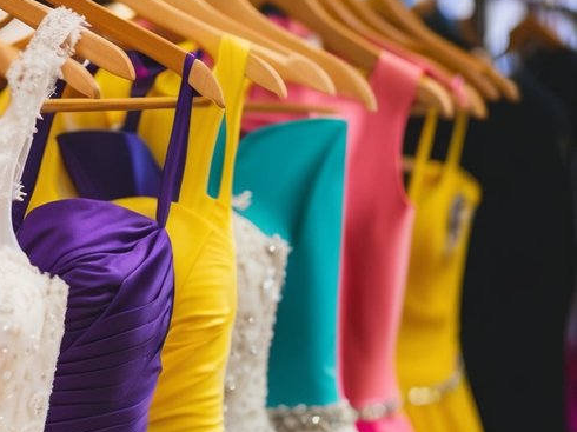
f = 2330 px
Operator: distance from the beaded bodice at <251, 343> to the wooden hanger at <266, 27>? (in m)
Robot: 0.35 m
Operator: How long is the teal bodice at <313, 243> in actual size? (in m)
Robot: 0.30 m
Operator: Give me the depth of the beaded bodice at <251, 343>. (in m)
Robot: 2.37 m
